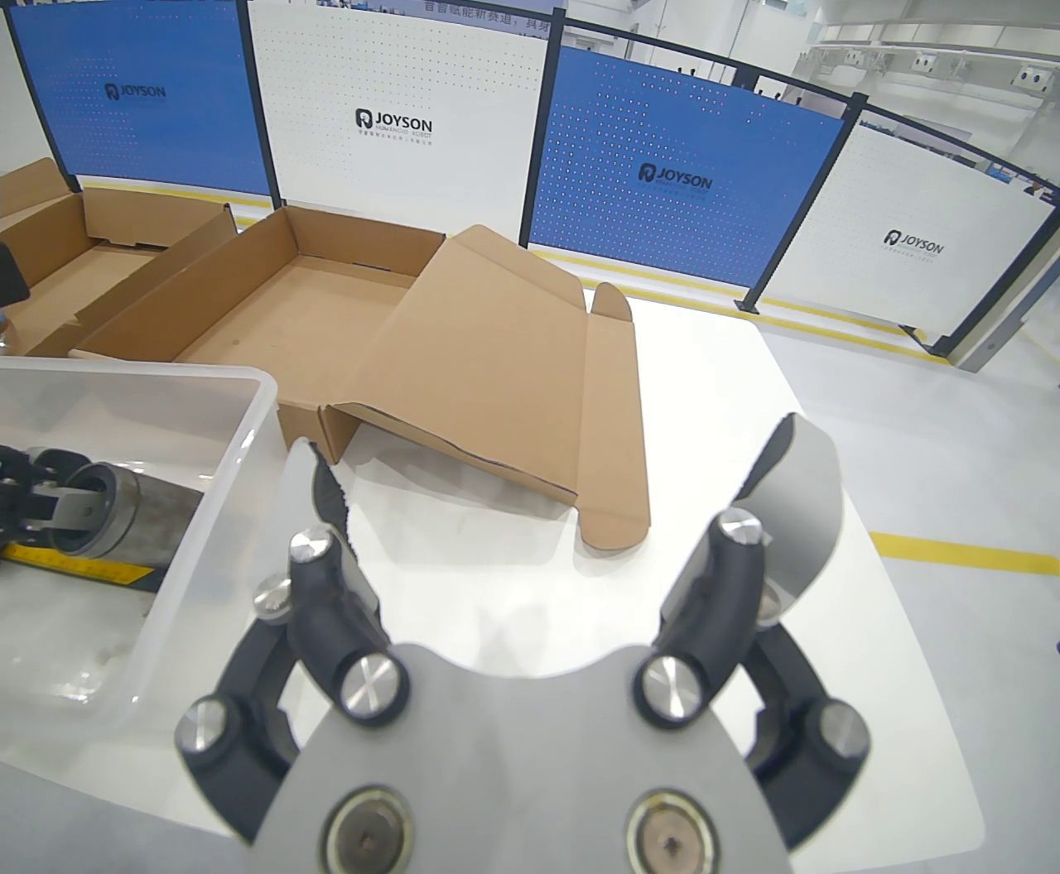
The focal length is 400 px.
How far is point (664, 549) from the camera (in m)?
0.313
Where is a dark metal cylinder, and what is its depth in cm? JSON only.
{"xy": [149, 514], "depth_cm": 22.3}
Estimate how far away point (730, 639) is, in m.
0.066
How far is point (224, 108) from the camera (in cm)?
191.7
